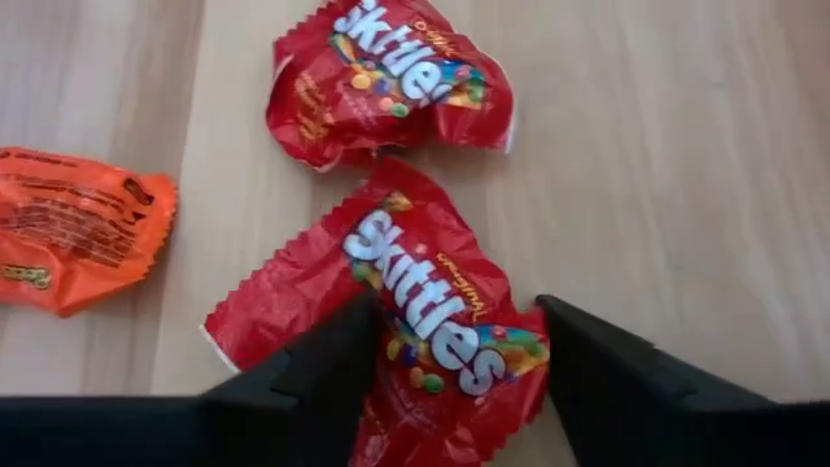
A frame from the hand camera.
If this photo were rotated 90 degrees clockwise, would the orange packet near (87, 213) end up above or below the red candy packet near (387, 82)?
above

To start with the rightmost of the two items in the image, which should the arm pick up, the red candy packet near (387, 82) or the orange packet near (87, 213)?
the red candy packet

